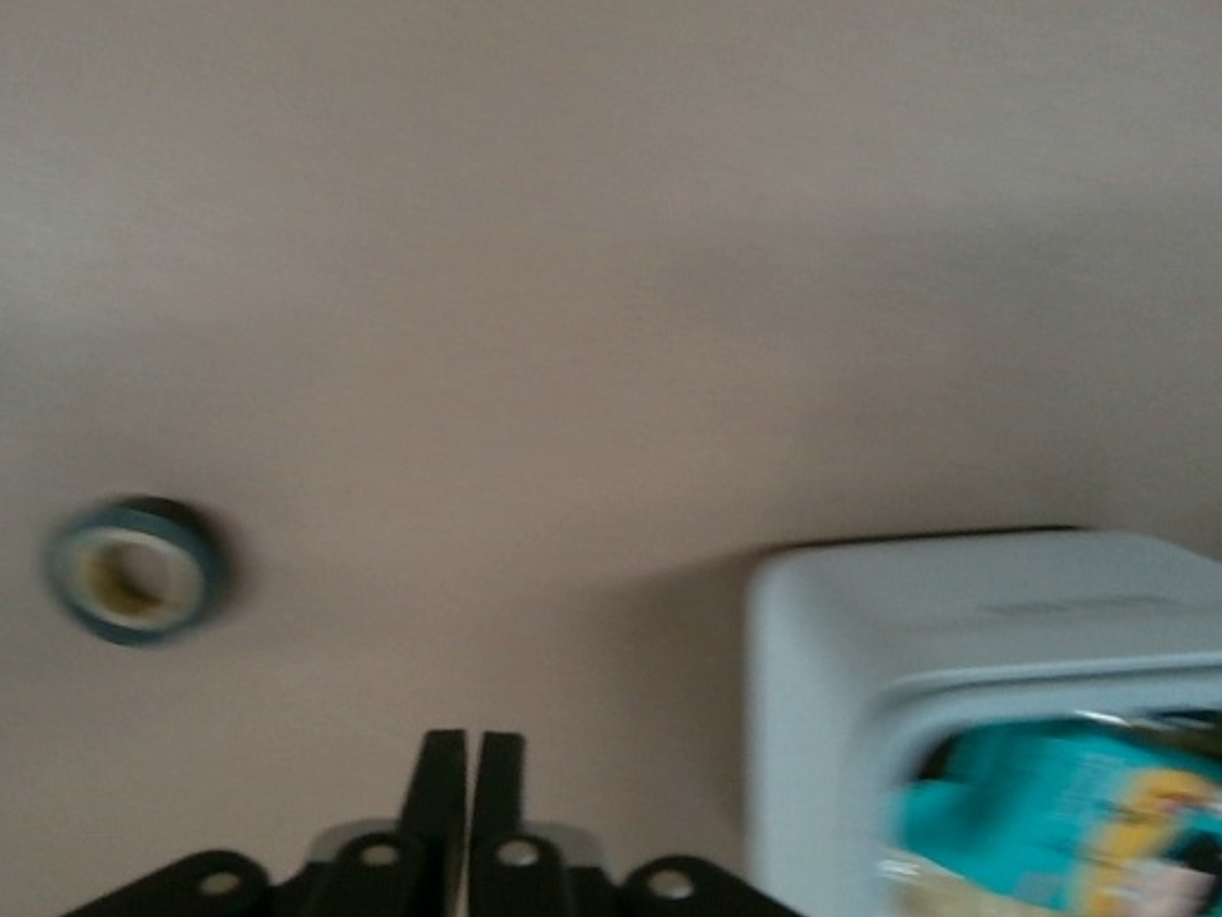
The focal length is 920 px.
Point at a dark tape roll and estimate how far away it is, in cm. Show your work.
Pixel: (136, 572)
Endpoints: (71, 613), (207, 523)
Span in pixels = √((207 - 71)² + (613 - 523)²) = 163 px
Real span ≈ 5.4 cm
Depth = focal length × real span / span in pixels = 920 × 5.4 / 163 = 30.5 cm
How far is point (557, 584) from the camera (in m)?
0.32
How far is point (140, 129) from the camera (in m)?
0.28
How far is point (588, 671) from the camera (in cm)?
32.8
